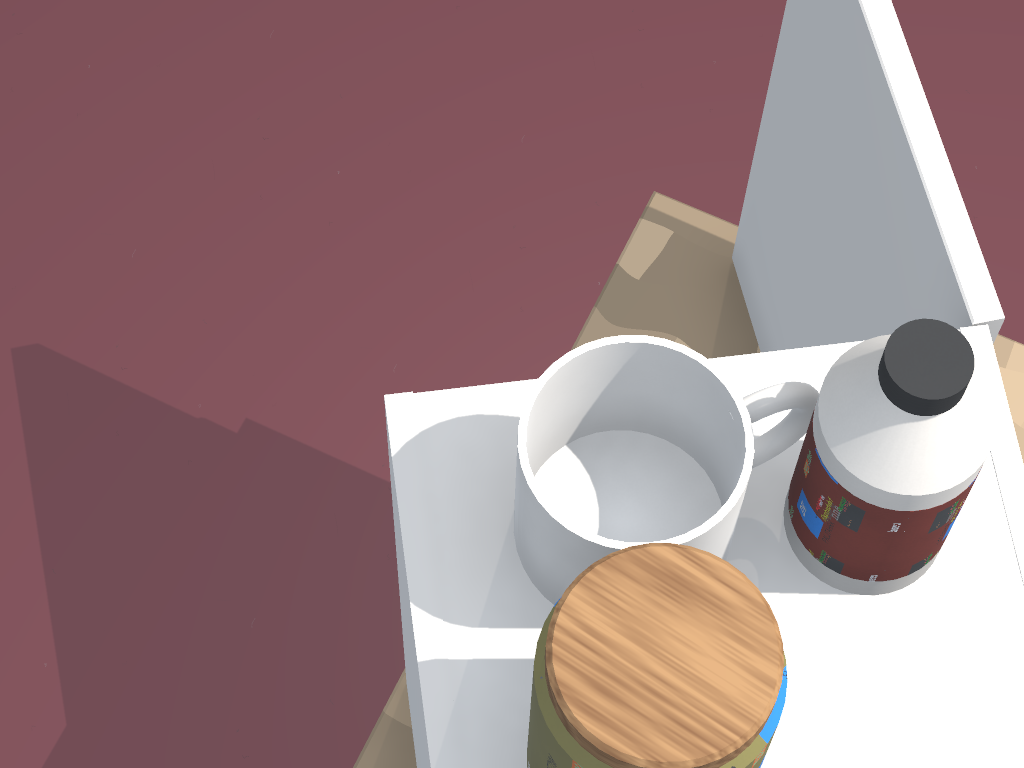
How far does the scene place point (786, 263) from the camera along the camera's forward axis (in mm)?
1215

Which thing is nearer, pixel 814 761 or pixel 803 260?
pixel 814 761

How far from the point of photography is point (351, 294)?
2095 mm

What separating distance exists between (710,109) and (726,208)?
0.109 metres

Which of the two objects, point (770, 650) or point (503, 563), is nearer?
point (770, 650)

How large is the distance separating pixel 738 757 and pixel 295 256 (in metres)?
1.425

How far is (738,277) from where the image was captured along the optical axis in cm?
133.6

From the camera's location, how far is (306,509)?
2.002 m

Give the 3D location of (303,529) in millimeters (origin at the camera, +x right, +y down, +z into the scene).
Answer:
(-181, 127, 1994)

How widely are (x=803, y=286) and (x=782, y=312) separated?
5.8 cm

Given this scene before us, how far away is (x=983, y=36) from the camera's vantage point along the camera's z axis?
2229 millimetres

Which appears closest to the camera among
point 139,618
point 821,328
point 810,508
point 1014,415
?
point 810,508

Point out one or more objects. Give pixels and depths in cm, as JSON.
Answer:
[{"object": "jar", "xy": [657, 666], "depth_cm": 72.8}]

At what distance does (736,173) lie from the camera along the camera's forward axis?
2.157m

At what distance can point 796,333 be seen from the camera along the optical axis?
1.223 m

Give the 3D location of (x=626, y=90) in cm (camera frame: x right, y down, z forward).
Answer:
(11.0, -28.1, 219.5)

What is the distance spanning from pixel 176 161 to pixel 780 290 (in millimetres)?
1035

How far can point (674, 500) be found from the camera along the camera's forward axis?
2.905ft
